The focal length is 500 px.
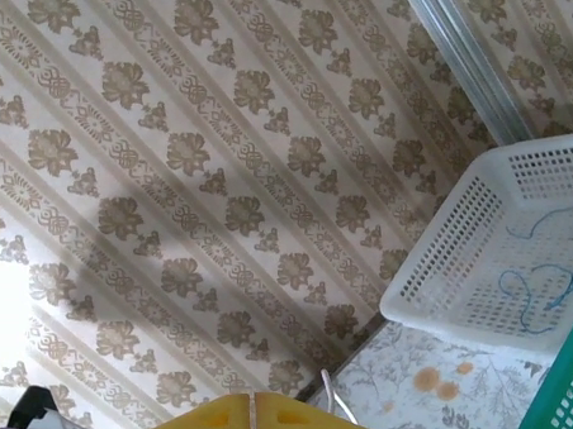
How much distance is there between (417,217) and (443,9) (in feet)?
1.148

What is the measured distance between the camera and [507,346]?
0.548 m

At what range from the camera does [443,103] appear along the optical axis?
2.948ft

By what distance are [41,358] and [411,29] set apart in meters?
0.795

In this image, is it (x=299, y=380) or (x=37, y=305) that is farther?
(x=299, y=380)

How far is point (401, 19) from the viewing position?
840 mm

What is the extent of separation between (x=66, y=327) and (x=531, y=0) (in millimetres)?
823

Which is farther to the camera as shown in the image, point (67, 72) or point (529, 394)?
point (67, 72)

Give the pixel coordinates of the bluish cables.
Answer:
[568,287]

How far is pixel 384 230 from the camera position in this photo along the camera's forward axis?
90.0cm

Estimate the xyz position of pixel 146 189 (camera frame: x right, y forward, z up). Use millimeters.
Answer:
(-212, 734, 38)

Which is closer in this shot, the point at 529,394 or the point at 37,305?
the point at 529,394

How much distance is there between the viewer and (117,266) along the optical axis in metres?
0.737

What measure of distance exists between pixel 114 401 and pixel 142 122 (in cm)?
44.8

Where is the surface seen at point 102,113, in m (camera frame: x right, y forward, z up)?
(-0.264, 0.693, 0.145)

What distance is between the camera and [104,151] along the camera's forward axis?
703 millimetres

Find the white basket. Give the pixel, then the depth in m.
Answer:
(470, 294), 0.761 m

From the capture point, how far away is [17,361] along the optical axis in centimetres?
70.3

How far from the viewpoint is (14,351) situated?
699 millimetres
